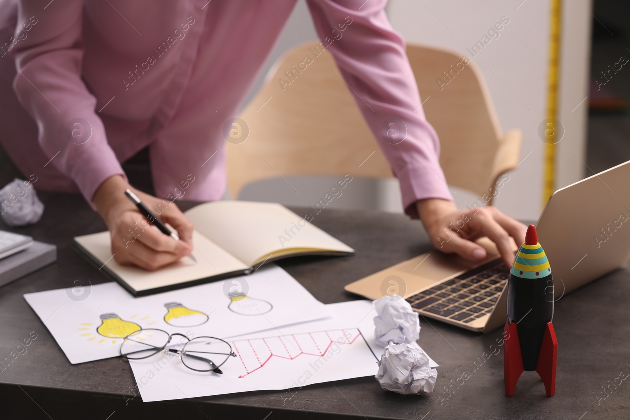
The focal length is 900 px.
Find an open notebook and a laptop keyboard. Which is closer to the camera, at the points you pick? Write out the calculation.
Open notebook: at (221, 246), depth ≈ 115.2 cm
Laptop keyboard: at (464, 293), depth ≈ 101.3 cm
Depths: 101.3 < 115.2
Closer to the camera: laptop keyboard
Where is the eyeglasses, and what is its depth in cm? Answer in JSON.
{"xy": [184, 349], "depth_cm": 90.3}
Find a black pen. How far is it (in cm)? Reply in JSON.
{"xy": [153, 217], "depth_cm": 109.9}
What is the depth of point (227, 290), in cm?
104.1
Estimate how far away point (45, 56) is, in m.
1.227
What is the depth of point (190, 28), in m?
1.287
